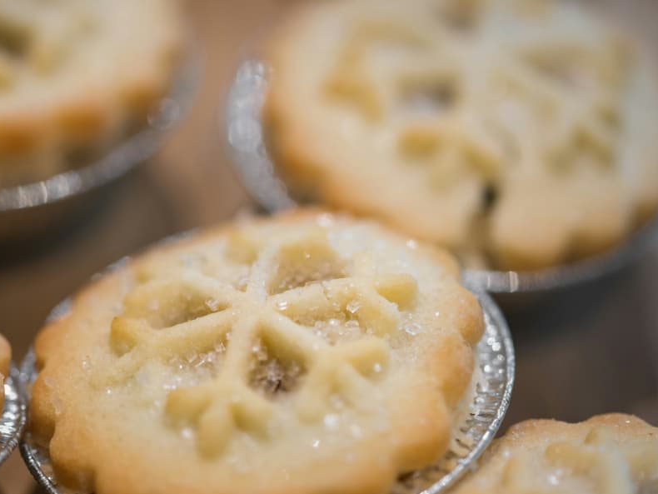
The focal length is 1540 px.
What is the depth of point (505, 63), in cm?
28.2
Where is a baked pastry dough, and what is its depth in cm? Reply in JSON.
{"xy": [255, 376], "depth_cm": 21.6}
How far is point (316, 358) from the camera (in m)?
0.211
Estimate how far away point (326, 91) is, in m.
0.287
